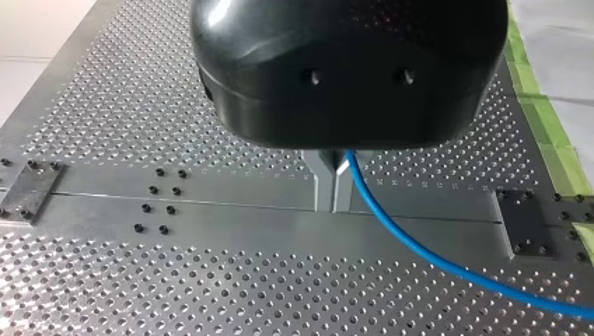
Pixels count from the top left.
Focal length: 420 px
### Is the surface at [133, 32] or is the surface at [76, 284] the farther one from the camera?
surface at [133, 32]

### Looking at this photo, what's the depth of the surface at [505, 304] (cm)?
46.3

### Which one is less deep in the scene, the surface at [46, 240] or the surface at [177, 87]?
surface at [46, 240]

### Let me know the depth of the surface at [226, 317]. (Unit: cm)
44.8

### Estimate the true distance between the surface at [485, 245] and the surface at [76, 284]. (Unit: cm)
47.1

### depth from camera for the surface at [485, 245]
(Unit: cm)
51.3

